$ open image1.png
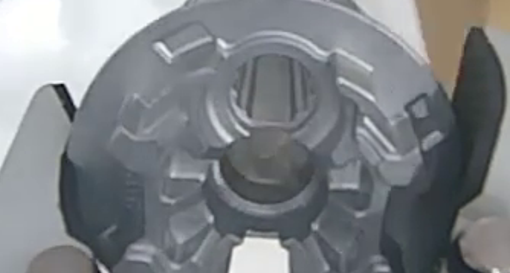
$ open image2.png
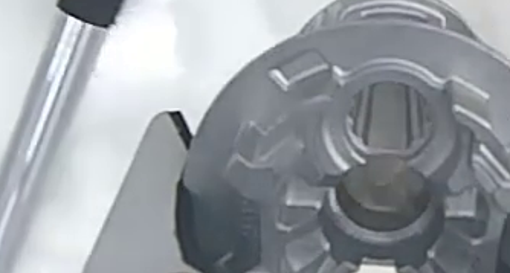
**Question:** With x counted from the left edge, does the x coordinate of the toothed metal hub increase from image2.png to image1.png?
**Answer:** no

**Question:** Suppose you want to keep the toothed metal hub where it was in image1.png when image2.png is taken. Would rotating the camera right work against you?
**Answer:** no

